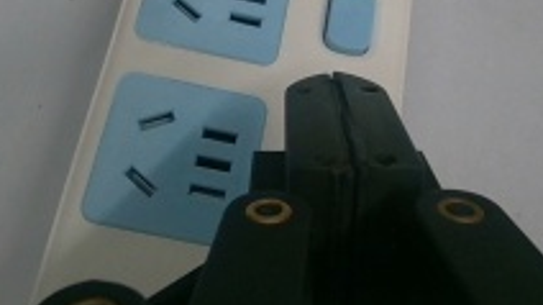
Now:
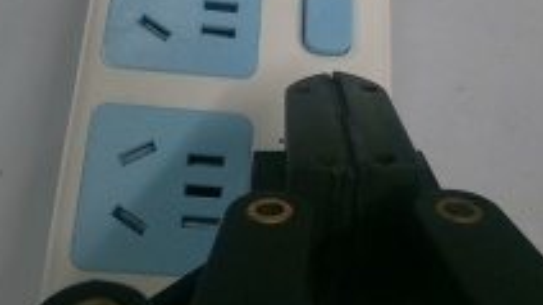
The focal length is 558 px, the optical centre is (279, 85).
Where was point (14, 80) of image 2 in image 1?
out of view
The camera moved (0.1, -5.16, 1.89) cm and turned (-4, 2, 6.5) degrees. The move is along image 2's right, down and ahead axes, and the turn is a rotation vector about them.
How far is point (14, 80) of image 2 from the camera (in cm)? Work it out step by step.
Same point in image 1: out of view, so can't triangulate
Depth ≈ 14.8 cm
